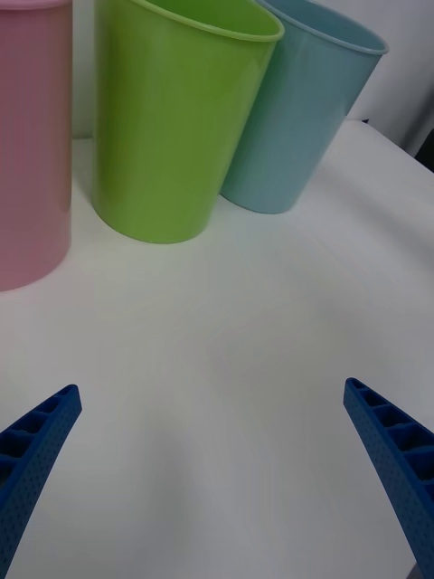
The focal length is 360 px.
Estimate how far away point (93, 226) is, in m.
0.386
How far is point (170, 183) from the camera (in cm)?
34.0
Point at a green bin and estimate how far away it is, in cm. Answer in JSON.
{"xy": [172, 101], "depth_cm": 28.1}
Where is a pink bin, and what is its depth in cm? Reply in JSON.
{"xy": [35, 47], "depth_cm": 19.2}
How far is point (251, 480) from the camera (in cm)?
27.5
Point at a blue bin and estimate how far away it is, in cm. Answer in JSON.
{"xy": [320, 65], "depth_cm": 35.3}
